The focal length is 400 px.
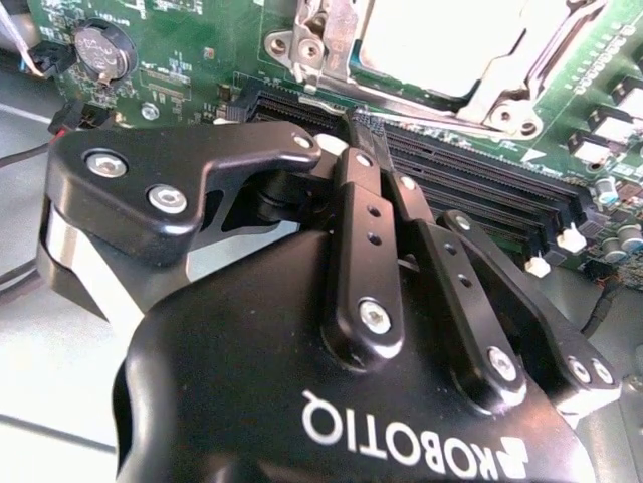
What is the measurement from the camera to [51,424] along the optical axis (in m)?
0.115

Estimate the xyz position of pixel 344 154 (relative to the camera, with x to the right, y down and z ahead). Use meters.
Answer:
(0.006, -0.023, 0.108)

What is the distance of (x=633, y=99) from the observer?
121mm

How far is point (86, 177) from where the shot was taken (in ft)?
0.209

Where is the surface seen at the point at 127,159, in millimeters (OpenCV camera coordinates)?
(-34, -14, 71)

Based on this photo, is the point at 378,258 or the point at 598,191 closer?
the point at 378,258

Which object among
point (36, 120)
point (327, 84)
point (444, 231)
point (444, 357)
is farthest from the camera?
point (36, 120)

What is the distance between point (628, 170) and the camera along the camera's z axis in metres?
0.147

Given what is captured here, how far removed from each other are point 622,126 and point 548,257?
2.29 inches

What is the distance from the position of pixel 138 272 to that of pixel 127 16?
0.122 m

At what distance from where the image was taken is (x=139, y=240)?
6.5 centimetres

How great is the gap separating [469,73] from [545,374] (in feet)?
0.301

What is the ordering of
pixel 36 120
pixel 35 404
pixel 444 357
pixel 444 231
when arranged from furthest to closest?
1. pixel 36 120
2. pixel 35 404
3. pixel 444 231
4. pixel 444 357

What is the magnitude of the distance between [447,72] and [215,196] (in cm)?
8.5

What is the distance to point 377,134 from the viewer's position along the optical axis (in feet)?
0.461

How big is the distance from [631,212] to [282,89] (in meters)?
0.149

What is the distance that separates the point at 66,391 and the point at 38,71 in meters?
0.115

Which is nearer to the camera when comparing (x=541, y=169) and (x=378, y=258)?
(x=378, y=258)

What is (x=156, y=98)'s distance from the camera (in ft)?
0.549

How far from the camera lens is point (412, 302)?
79 mm

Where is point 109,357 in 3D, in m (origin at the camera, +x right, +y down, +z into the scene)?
(-0.069, 0.038, 0.129)

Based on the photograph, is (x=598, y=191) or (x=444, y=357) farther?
(x=598, y=191)

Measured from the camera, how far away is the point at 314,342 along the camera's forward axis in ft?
0.199
